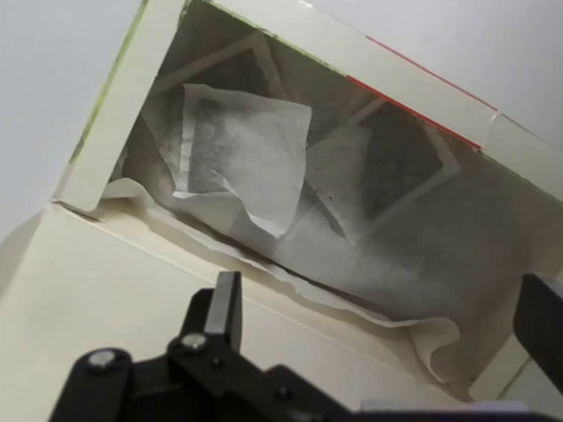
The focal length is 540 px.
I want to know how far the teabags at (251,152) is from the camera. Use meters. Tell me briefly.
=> The teabags at (251,152) sits 0.289 meters from the camera.
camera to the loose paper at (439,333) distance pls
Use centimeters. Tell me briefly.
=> The estimated depth of the loose paper at (439,333) from the camera is 29.9 centimeters.
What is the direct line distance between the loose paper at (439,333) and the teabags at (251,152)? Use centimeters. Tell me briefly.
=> Straight-line distance, the loose paper at (439,333) to the teabags at (251,152): 14.5 centimeters.
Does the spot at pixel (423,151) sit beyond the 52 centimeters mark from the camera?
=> no
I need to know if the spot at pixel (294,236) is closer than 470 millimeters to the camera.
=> yes
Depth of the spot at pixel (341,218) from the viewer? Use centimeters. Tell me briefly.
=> Seen from the camera, the spot at pixel (341,218) lies at a depth of 31.0 centimeters.
